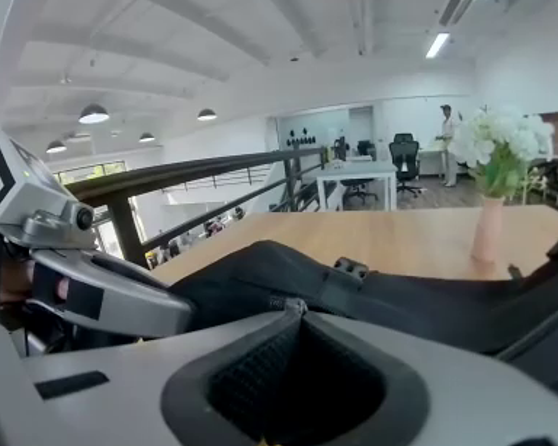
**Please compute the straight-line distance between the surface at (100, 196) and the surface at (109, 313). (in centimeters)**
59.0

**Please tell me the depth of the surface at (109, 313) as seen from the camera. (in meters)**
0.100

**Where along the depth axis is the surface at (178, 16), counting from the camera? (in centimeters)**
257.7

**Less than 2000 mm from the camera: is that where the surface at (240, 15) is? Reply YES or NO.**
NO.

